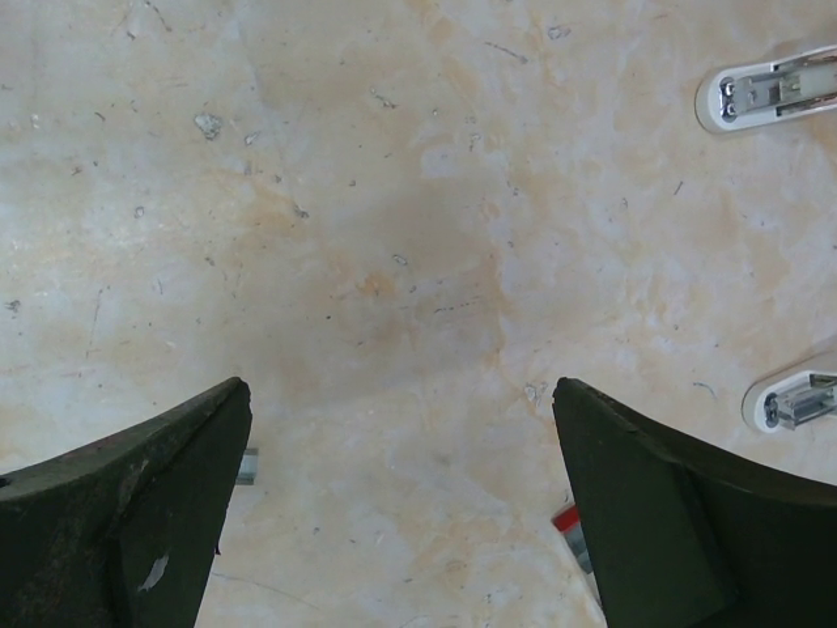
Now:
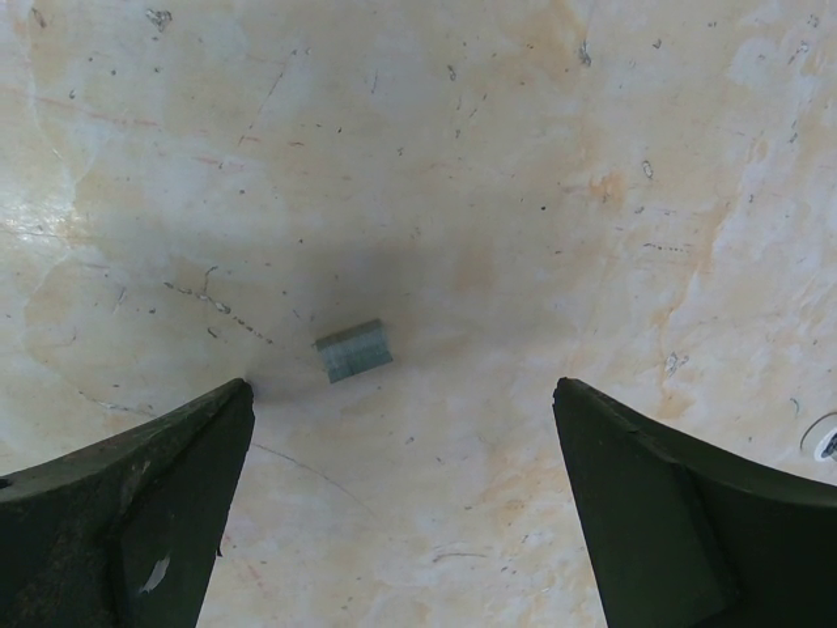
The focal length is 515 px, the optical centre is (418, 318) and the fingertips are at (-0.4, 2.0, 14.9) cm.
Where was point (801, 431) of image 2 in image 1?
[734, 410]
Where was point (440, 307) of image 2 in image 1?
[283, 416]
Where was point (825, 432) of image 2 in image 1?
[755, 401]
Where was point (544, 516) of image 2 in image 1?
[495, 570]
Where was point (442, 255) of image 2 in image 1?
[265, 378]
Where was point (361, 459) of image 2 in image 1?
[281, 559]
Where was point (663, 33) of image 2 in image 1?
[353, 175]
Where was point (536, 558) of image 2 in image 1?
[515, 616]
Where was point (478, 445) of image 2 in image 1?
[382, 518]
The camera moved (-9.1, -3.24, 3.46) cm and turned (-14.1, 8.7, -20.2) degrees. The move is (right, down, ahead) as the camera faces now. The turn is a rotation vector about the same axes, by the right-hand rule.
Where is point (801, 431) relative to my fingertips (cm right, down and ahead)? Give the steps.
Same point in image 1: (734, 410)
Lens distortion: small
Without the rotation = (734, 410) rotated by (14.1, -8.7, 20.2) degrees = (604, 362)
Shift in x = 604 - 801 = -197 px
Pixels from centre = 604 - 418 = 186 px
Depth = (focal length * move right - pixels from centre * move ahead) / shift = (515 * (-9.1) - 186 * 3.46) / (-197) = (-4686.5 - 643.56) / (-197) = -5330.06 / (-197) = 27.1 cm
Right of the camera ~ 20.5 cm
Down from the camera ~ 6.0 cm
Offset = (right, down, depth) - fingertips = (20.5, 6.0, 27.1) - (-0.4, 2.0, 14.9) = (20.9, 4.0, 12.2) cm
Would closing now pinch that exact spot? no
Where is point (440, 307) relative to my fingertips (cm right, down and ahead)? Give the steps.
Same point in image 1: (283, 416)
Lens distortion: small
Without the rotation = (283, 416) rotated by (14.1, -8.7, 20.2) degrees = (193, 223)
Shift in x = 193 - 440 = -247 px
Pixels from centre = 193 - 418 = -225 px
Depth = (focal length * move right - pixels from centre * move ahead) / shift = (515 * (-9.1) - (-225) * 3.46) / (-247) = (-4686.5 - (-778.5)) / (-247) = -3908 / (-247) = 15.8 cm
Right of the camera = (x - centre x) * depth / focal length = (440 - 418) * 15.8 / 515 = 0.7 cm
Down from the camera = (y - centre y) * depth / focal length = (307 - 318) * 15.8 / 515 = -0.3 cm
Offset = (right, down, depth) - fingertips = (0.7, -0.3, 15.8) - (-0.4, 2.0, 14.9) = (1.1, -2.3, 0.9) cm
Would closing now pinch that exact spot? no
